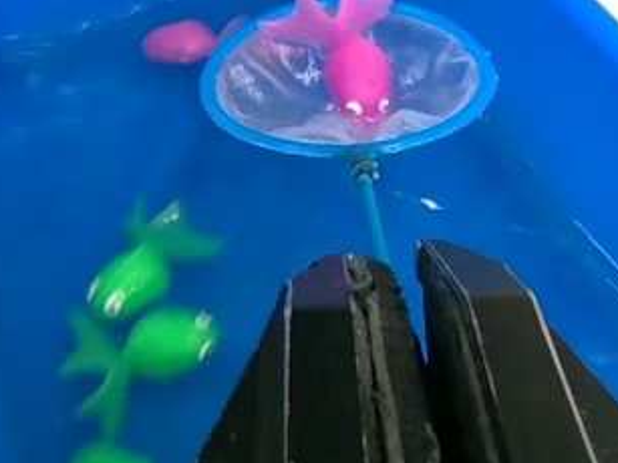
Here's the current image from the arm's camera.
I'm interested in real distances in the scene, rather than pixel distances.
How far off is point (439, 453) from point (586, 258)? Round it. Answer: 17 cm.
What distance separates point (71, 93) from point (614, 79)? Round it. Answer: 17 cm.
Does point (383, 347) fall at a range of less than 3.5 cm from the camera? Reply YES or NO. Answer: NO.
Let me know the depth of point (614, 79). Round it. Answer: 20 cm.
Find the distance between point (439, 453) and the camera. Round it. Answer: 6 cm.
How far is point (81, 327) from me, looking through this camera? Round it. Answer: 20 cm.
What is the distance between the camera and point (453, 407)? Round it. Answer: 7 cm.
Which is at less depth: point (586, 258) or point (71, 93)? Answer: Point (586, 258).
